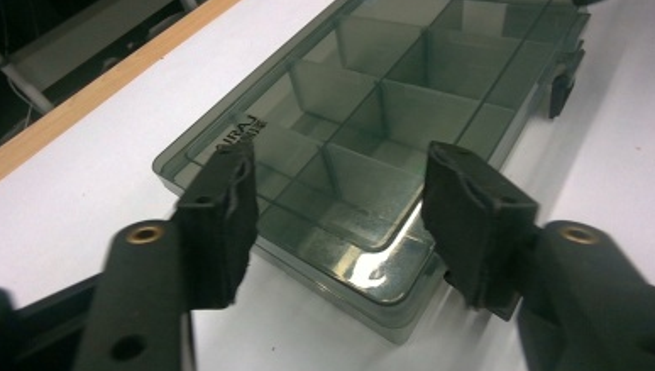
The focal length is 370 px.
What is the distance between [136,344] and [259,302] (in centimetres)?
12.0

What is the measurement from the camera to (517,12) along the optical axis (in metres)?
0.214

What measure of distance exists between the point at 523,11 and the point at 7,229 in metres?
0.351

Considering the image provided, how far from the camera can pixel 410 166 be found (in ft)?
0.646

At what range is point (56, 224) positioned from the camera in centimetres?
23.0

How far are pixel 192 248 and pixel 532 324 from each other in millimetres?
71

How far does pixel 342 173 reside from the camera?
169 millimetres

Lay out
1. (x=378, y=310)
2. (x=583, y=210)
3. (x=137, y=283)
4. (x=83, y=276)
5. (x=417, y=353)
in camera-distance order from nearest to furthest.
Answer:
(x=137, y=283) < (x=378, y=310) < (x=417, y=353) < (x=583, y=210) < (x=83, y=276)

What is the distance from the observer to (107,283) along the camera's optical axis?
6.1cm

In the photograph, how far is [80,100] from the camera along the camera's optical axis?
36.8cm

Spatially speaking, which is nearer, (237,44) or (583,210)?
(583,210)

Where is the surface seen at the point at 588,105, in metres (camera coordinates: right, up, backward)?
(0.139, 0.042, -0.199)

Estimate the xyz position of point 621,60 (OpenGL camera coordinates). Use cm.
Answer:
(16.9, 7.2, -21.5)

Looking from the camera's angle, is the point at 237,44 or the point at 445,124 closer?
the point at 445,124

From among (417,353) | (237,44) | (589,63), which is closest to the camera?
(417,353)

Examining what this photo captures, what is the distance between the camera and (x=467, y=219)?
0.283 feet

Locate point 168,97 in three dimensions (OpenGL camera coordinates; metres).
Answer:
(-0.130, 0.072, -0.296)

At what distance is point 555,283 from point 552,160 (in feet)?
0.455

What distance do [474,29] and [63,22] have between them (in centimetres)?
166.7

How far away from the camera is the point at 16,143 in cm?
34.2

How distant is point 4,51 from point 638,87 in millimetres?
1663

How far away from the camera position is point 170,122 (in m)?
0.273

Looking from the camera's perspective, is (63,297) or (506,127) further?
(506,127)
